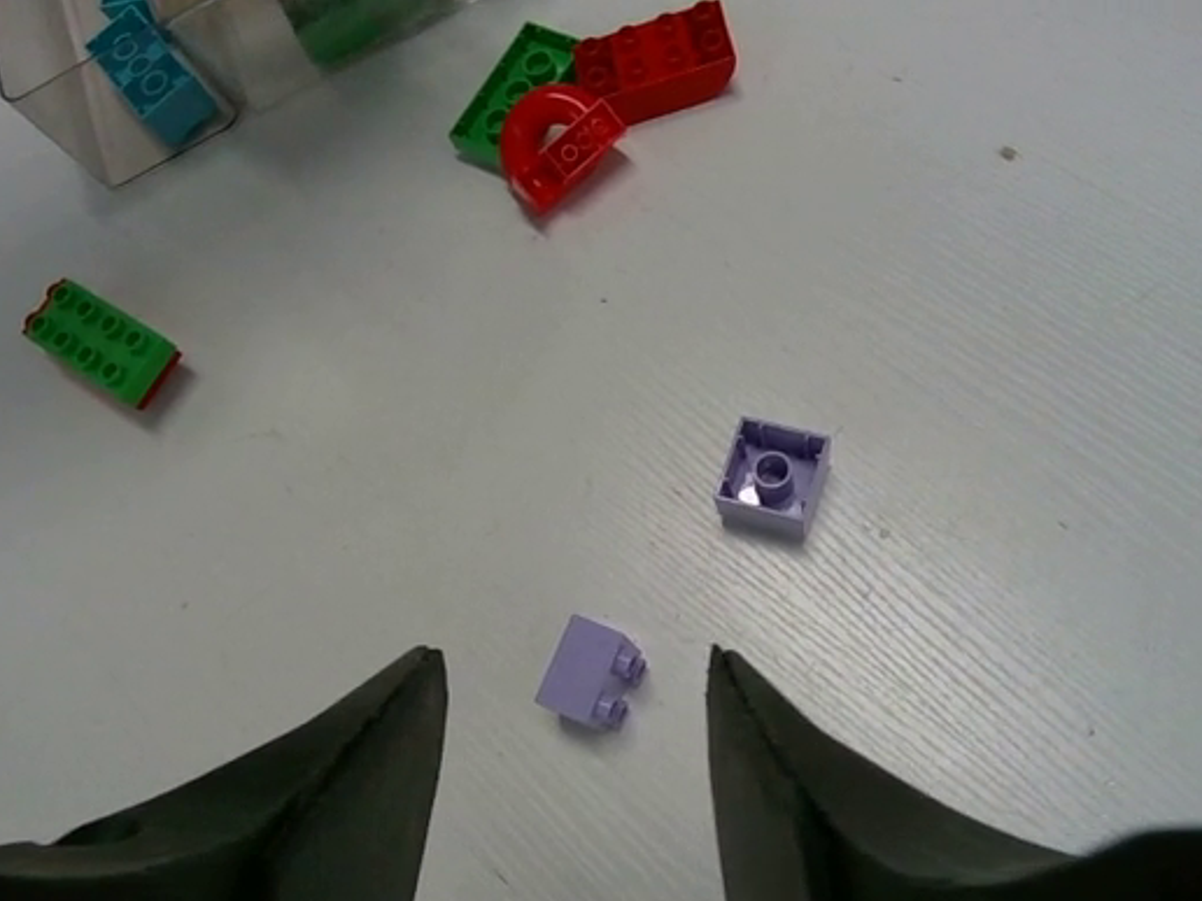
In image terms, which way, right or left, should the gripper shift to go from the green brick at (82, 329) over to the red lego at (662, 66)?
Right.

Asked which side of the red lego at (662, 66) the green brick at (82, 329) is on, which answer would be a lie, right or left?
Right.

Suppose the image is mirrored top-to-bottom; is the green brick at (82, 329) then positioned higher in it than the red lego at (662, 66)?
Yes.

